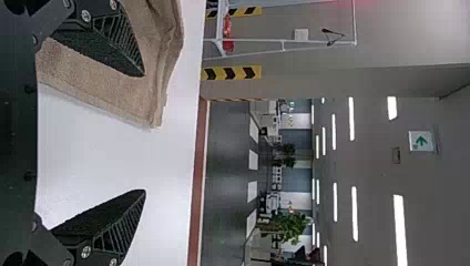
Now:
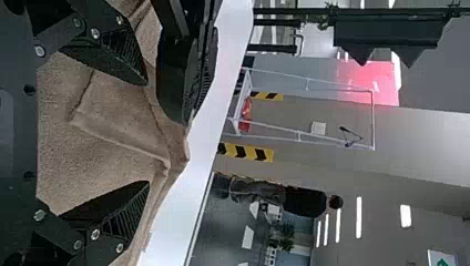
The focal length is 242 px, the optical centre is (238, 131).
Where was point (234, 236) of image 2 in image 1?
[239, 162]
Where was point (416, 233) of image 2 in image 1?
[400, 121]
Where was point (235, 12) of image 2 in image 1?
out of view
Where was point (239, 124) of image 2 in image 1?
[223, 44]
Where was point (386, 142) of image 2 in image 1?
[368, 36]
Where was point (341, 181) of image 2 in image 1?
[329, 83]
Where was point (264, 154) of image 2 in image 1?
[252, 71]
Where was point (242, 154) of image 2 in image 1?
[231, 75]
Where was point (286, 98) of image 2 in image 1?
[265, 10]
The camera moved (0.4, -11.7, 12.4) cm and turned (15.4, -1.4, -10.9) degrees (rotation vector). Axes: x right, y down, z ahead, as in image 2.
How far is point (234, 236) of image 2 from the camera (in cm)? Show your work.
Same point in image 1: (239, 162)
Lens distortion: small
With the camera's turn undone = (239, 162) rotated by (-15.4, 1.4, 10.9) degrees = (232, 232)
Parallax in y = 232 - 236 = -4 px, too small to triangulate
Depth by eye ≈ 507.5 cm
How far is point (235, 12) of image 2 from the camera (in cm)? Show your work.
Same point in image 1: out of view, so can't triangulate
Depth by eye ≈ 62.1 cm
